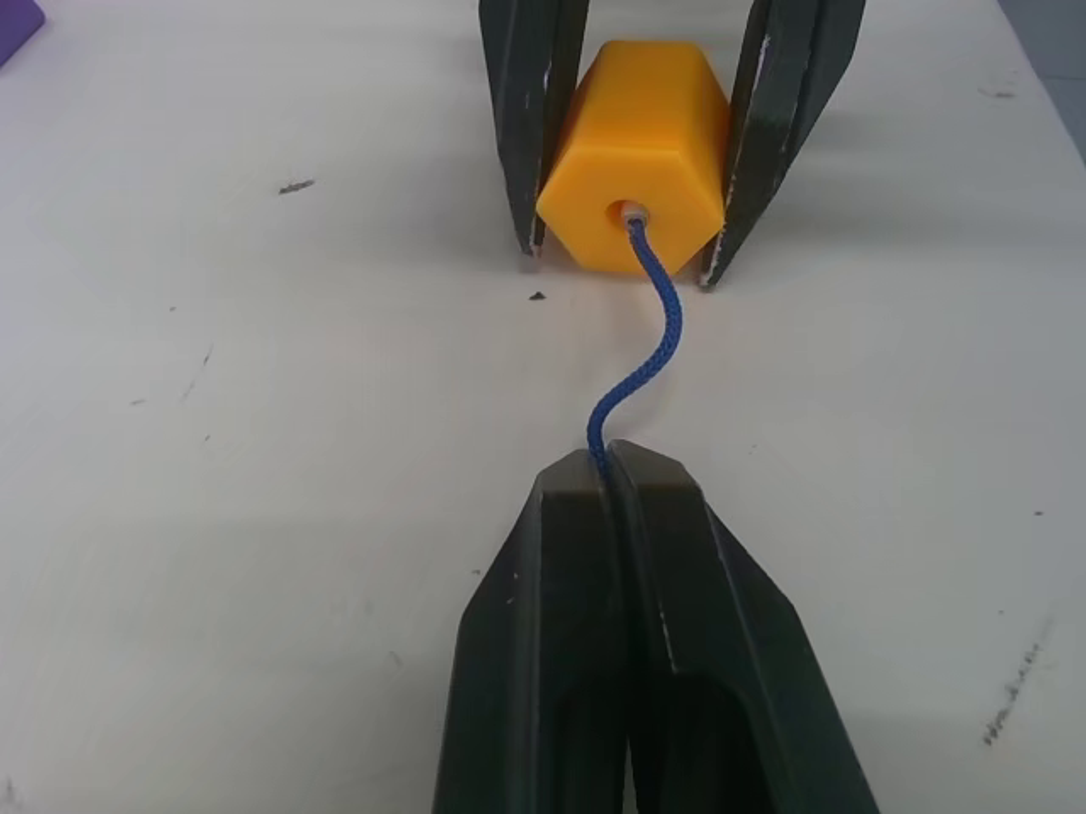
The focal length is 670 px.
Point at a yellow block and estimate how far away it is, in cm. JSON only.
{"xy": [647, 126], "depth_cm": 10.1}
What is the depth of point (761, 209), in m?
0.109
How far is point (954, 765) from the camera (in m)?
0.079
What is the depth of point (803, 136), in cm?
10.6
